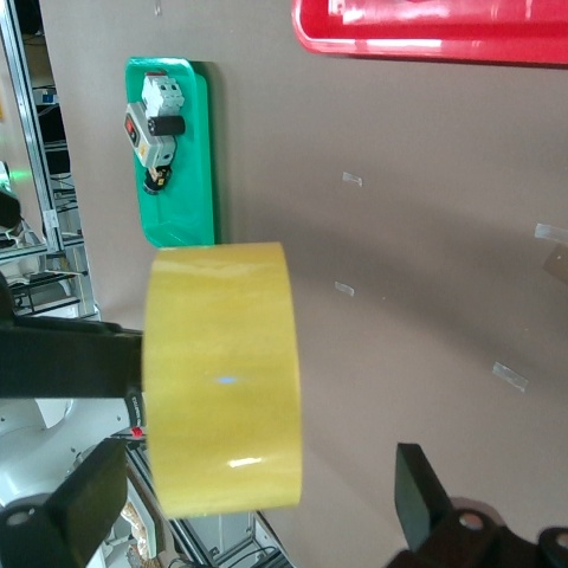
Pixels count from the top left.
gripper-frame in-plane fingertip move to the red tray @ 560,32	18 centimeters to the right and 21 centimeters up.
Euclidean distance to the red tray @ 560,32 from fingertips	31 centimeters.
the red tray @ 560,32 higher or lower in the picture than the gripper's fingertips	Higher.
